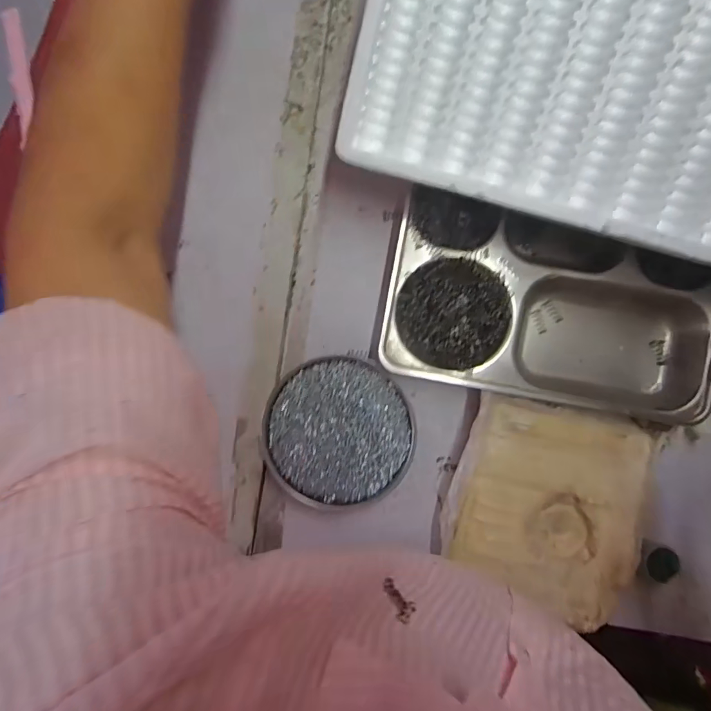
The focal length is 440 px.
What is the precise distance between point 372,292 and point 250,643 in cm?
30.4

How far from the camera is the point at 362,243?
420 millimetres

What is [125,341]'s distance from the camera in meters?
0.218

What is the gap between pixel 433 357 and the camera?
1.264 ft

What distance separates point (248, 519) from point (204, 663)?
0.256m

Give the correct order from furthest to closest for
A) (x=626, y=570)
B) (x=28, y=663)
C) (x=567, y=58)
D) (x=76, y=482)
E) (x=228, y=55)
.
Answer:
(x=228, y=55) > (x=626, y=570) > (x=567, y=58) > (x=76, y=482) > (x=28, y=663)

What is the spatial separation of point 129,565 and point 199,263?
0.989 ft

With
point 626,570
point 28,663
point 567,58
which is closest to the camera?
point 28,663

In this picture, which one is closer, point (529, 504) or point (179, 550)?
point (179, 550)

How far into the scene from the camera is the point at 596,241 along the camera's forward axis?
381 mm

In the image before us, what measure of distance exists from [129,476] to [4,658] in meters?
0.069

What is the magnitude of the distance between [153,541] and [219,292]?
27.1 cm

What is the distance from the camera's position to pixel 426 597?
0.843 feet

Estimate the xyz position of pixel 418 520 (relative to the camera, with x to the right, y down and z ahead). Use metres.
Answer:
(0.059, 0.156, 0.417)

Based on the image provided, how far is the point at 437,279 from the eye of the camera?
384 millimetres

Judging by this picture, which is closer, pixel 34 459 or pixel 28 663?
pixel 28 663

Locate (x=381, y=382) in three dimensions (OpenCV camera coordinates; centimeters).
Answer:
(2.4, 2.5, 40.2)

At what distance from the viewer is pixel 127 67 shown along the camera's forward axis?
24.9 centimetres

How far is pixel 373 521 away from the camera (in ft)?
1.374

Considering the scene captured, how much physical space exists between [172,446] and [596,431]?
1.116 feet

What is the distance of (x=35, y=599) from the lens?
0.156 metres

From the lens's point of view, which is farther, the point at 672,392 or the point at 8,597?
the point at 672,392

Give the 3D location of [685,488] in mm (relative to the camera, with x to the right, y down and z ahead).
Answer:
(306, 123, 409)
